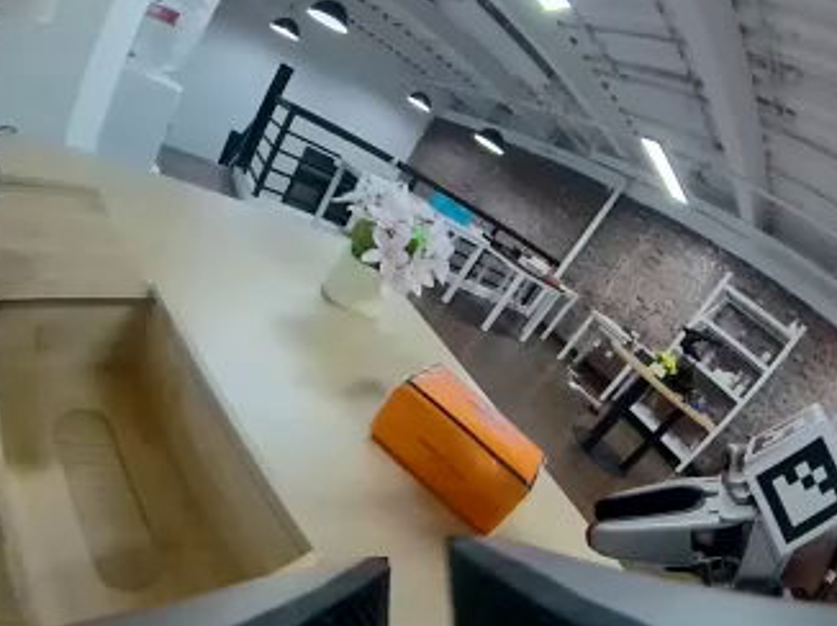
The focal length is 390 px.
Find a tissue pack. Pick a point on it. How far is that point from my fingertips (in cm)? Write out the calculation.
Where the fingertips would meet: pixel (443, 535), depth: about 11.0 cm
Tissue pack: pixel (458, 450), depth: about 33.9 cm
Ahead = object depth - fingertip depth = 33.9 - 11.0 = 22.9 cm
Right of the fingertips: about 2.9 cm
Down from the fingertips: about 3.0 cm
Distance = sqrt(ahead^2 + right^2 + down^2) = sqrt(22.9^2 + 2.9^2 + 3.0^2) = 23.3 cm
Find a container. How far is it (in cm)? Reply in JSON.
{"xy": [106, 465], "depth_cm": 19.5}
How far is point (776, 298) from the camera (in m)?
3.294
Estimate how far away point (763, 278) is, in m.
3.383
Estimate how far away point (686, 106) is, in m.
2.694
